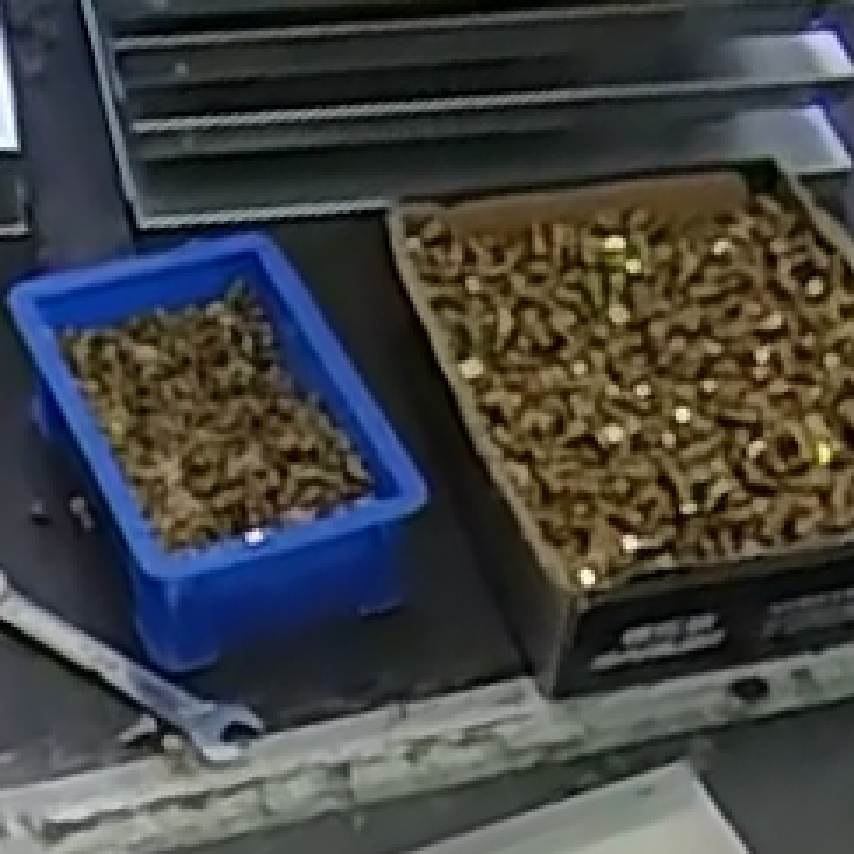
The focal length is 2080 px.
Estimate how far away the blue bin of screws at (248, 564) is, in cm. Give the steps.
Opposite edges: (149, 253), (311, 631)
Actual size ≈ 14.4 cm
Apparent size = √((311 − 149)² + (631 − 253)²) = 411 px
Distance = focal length × actual size / apparent size = 2080 × 14.4 / 411 = 72.9 cm
